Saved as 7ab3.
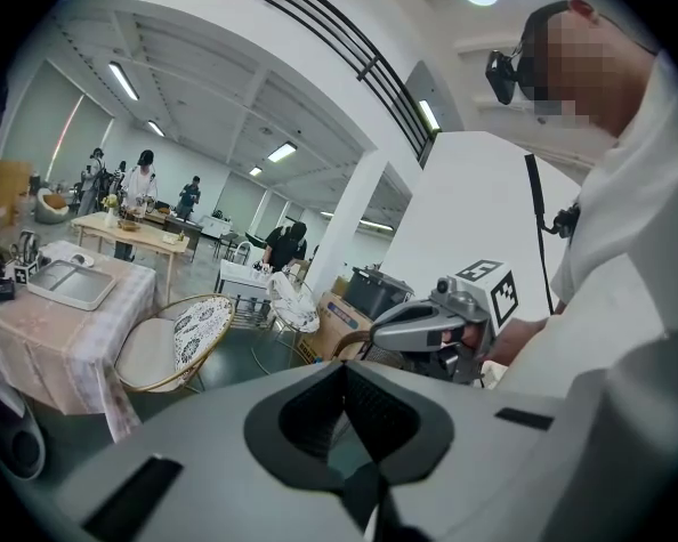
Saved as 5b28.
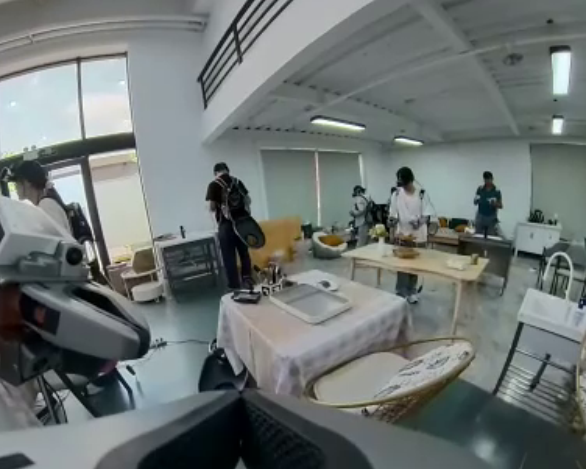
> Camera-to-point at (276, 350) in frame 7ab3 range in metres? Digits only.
1.53
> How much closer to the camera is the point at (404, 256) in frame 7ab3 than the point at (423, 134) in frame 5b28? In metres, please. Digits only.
3.19
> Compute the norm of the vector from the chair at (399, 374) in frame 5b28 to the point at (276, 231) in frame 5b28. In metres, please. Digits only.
4.63
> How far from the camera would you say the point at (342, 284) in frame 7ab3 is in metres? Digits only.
4.84
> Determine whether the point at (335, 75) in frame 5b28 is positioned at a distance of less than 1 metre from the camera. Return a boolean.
False
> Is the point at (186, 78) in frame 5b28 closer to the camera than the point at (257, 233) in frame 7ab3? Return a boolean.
True
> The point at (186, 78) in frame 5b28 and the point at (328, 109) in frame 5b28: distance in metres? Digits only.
2.71
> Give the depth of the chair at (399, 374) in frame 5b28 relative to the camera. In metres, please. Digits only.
0.62
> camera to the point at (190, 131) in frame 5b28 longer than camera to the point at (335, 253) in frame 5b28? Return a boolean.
False
